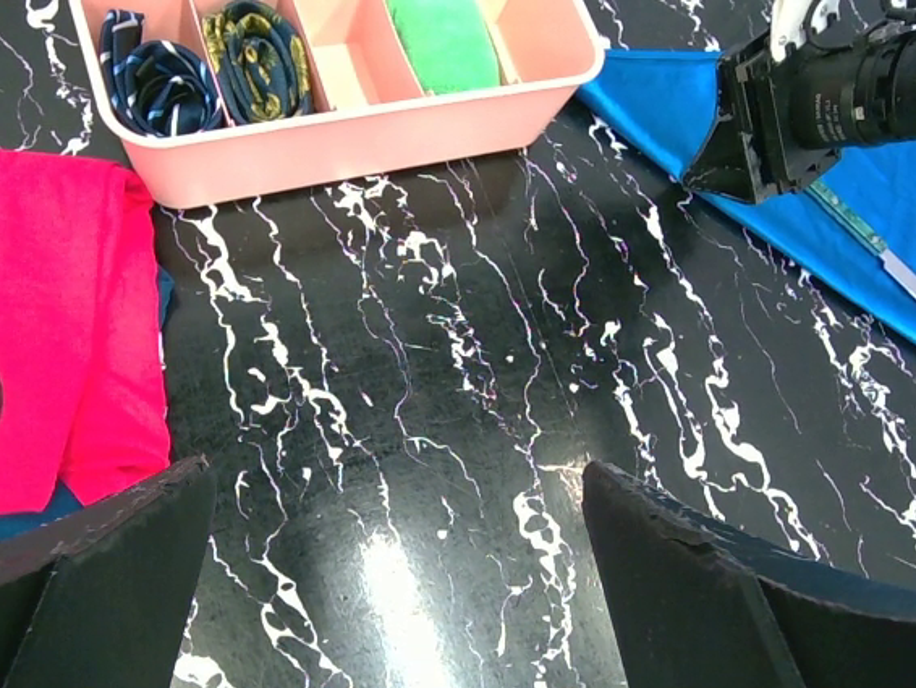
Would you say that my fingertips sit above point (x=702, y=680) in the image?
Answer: Yes.
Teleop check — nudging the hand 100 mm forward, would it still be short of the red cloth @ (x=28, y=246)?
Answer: Yes.
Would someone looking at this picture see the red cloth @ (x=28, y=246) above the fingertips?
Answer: Yes.
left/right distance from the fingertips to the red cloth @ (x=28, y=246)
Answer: Roughly 0.207 m to the left for the red cloth @ (x=28, y=246).
